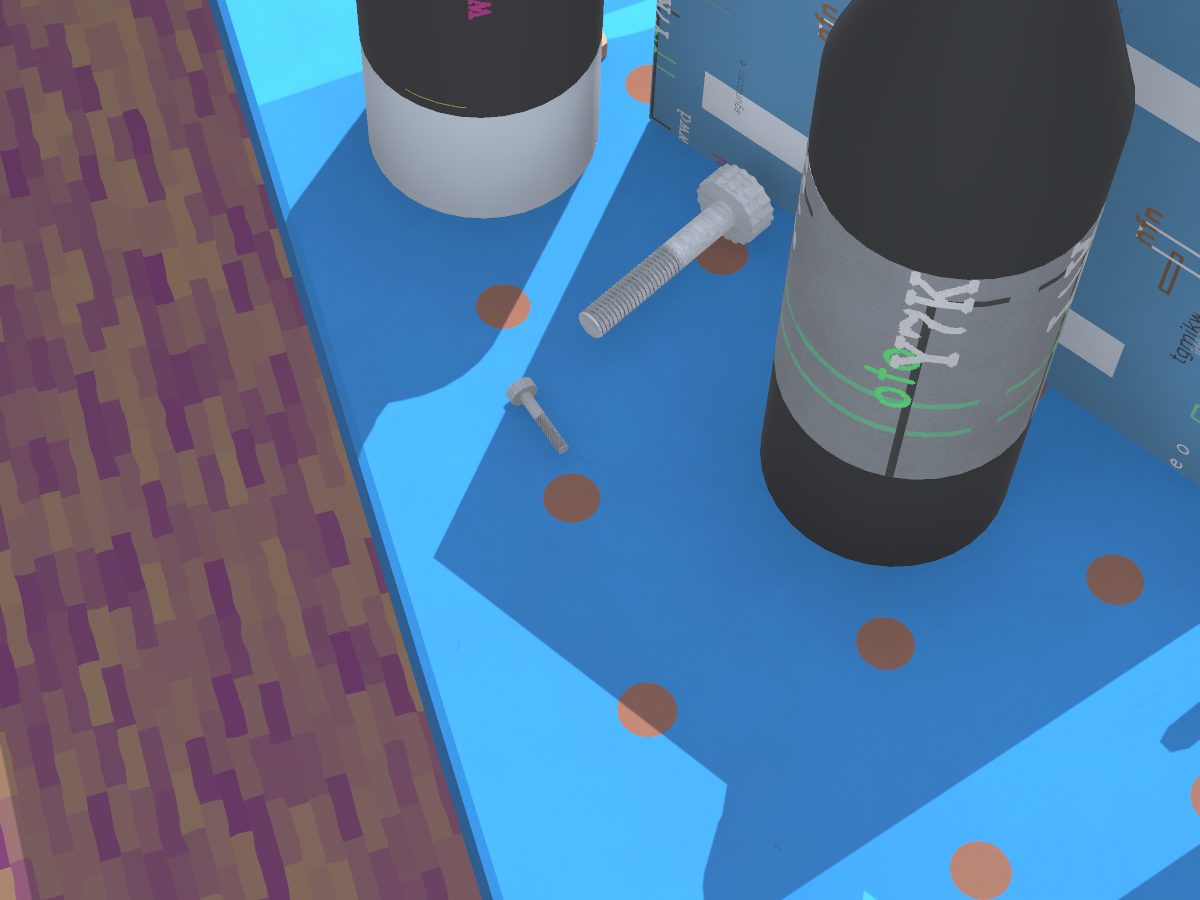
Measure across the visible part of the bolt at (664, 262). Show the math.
Actual span ≈ 5.8 cm
Opposite edges: (585, 328), (759, 184)
Span in pixels = √((759 − 585)² + (328 − 184)²) = 226 px
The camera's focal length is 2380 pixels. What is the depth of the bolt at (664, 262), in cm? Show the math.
Distance from the camera = focal length × actual span / span in pixels = 2380 × 5.8 / 226 = 61.1 cm
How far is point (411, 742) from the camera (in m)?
1.360
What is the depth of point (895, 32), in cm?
42.8
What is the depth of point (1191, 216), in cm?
50.5
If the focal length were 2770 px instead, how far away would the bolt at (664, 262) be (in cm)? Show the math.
Distance from the camera = focal length × actual span / span in pixels = 2770 × 5.8 / 226 = 71.1 cm
